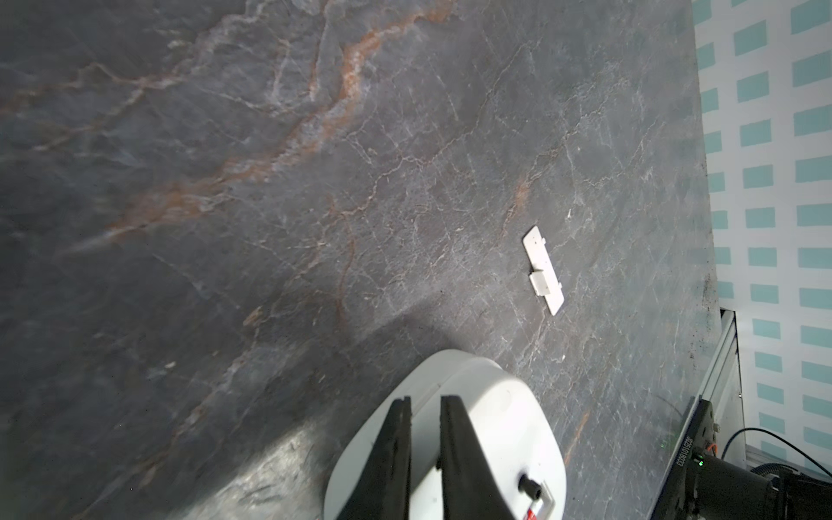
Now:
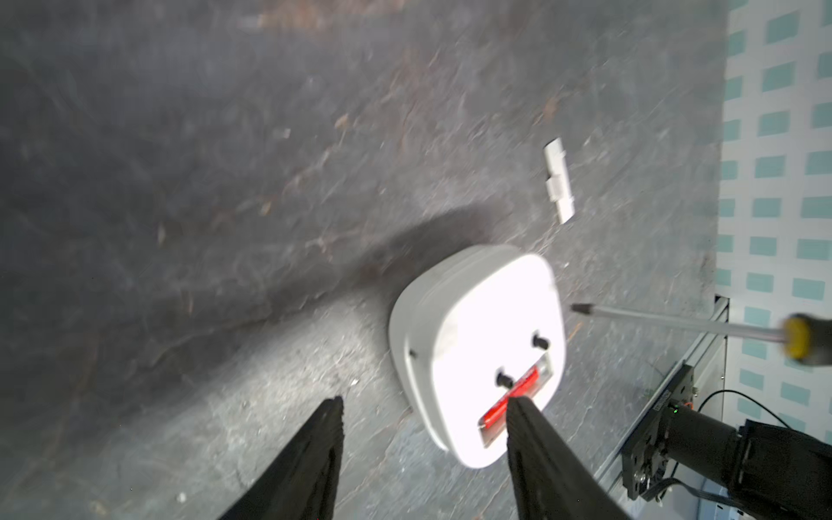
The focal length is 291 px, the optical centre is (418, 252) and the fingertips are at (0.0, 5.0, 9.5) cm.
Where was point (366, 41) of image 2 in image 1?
[276, 206]
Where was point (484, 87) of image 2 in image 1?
[440, 202]
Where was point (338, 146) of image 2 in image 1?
[250, 350]
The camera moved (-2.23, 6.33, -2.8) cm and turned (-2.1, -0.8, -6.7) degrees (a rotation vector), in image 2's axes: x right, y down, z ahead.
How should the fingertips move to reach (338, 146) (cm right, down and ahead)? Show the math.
In image 1: (250, 350)
Lens distortion: small
Without the rotation = (250, 350) rotated by (2.1, 0.8, 6.7) degrees = (248, 318)
Disparity in y = 318 − 146 = 172 px
Pixels from centre = 318 − 252 = 66 px
Depth = (focal length × move down − pixels from centre × move ahead) / disparity = (291 × 6.33 − 66 × (-2.8)) / 172 = (1842.03 − (-184.8)) / 172 = 2026.83 / 172 = 11.8 cm
Right of the camera ≈ -3.3 cm
Down from the camera ≈ -4.0 cm
Offset = (right, down, depth) − fingertips = (-3.3, -4.0, 11.8) − (0.0, 5.0, 9.5) = (-3.3, -9.0, 2.3) cm
If I closed now, would that point be between the fingertips? no
